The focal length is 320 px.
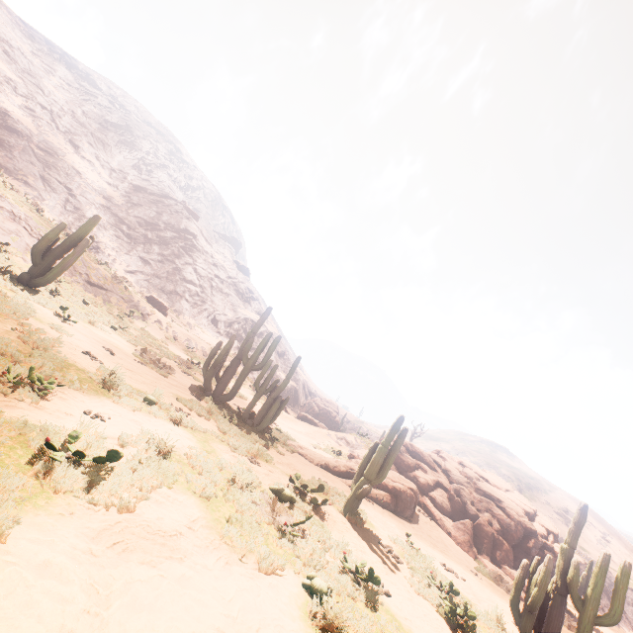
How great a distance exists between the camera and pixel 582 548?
4966cm

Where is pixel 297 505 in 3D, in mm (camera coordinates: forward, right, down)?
(7555, -460, 4521)

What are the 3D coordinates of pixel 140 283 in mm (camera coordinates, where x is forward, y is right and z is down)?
(38500, -21355, -4030)

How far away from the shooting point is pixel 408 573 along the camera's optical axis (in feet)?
27.3

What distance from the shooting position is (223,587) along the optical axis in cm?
374

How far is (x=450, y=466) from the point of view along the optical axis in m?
22.6

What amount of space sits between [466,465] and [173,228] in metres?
51.9

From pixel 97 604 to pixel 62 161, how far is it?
55.7 m

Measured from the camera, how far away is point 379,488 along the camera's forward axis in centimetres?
1562

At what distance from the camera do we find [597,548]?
52531 mm

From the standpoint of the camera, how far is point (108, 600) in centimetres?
276

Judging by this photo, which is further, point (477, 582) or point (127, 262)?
point (127, 262)

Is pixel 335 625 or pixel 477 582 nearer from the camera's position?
pixel 335 625

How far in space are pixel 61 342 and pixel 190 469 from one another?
479 cm

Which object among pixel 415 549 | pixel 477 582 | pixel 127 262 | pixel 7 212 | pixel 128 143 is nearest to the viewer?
pixel 415 549

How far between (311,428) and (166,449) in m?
20.7

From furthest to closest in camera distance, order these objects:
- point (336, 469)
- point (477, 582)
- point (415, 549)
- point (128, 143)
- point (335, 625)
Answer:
point (128, 143) → point (336, 469) → point (477, 582) → point (415, 549) → point (335, 625)

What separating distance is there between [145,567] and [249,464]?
17.8ft

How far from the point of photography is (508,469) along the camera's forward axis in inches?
2670

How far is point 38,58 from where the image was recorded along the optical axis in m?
58.4

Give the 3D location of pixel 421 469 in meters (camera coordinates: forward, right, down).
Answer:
(21.17, 7.05, 10.22)

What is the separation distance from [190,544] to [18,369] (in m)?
4.52

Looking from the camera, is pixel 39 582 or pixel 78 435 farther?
pixel 78 435
